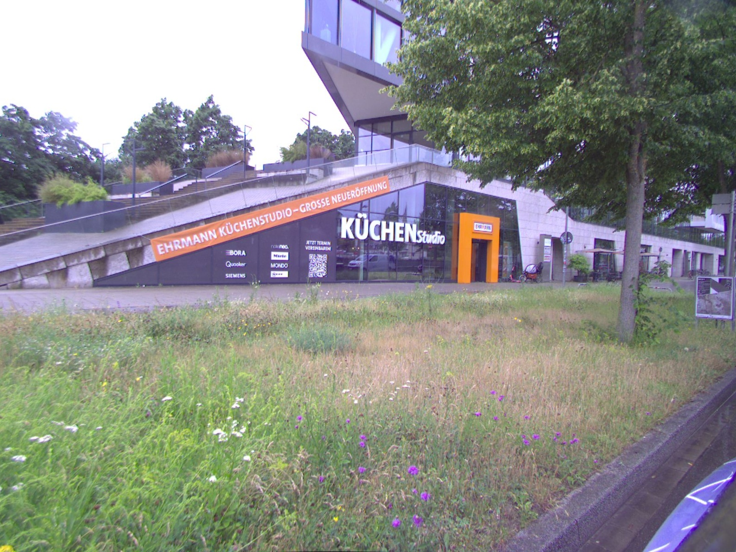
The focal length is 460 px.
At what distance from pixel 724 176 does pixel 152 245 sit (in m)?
18.7

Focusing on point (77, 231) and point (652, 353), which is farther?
point (77, 231)

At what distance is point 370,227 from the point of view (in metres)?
22.2

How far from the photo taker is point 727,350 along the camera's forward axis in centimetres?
767

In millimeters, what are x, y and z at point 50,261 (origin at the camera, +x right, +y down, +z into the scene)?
(-9934, -446, 13602)

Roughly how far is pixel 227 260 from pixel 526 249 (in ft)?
75.4

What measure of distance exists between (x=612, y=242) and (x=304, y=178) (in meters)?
35.5

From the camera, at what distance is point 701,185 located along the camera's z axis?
1588cm

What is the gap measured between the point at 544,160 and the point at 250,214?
11.5 m

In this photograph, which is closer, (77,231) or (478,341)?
(478,341)

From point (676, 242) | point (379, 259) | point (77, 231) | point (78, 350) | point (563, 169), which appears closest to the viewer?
point (78, 350)

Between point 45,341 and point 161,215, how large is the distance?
1531cm

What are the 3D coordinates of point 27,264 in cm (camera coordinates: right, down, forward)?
(-1038, -34, 1318)

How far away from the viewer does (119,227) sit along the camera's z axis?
1733 cm

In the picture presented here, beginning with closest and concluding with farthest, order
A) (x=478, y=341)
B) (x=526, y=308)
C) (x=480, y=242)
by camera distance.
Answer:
1. (x=478, y=341)
2. (x=526, y=308)
3. (x=480, y=242)

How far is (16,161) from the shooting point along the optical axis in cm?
3241

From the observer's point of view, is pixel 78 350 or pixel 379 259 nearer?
pixel 78 350

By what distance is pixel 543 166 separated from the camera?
386 inches

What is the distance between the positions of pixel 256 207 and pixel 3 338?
45.8 feet

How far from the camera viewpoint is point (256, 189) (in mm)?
22429

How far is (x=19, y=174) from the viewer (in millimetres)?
33170

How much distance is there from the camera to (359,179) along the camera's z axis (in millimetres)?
21823

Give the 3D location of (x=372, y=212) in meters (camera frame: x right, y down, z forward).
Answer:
(0.22, -2.99, 22.37)
